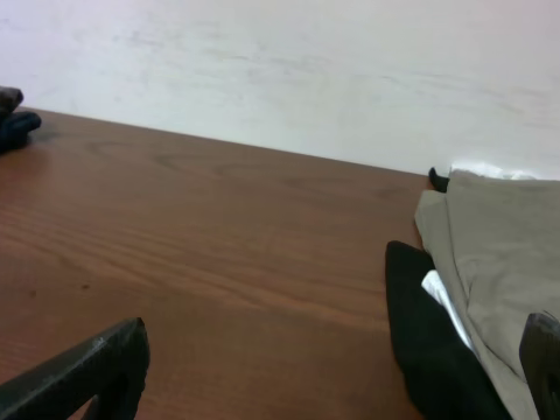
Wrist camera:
Tell me how far into the scene the black garment located at (447, 383) sits, measured from the camera. (in centimetres) Leave out the unit. Answer: 27.7
If you want to line up with the black garment located at (447, 383), is it a left or a right move? Answer: right
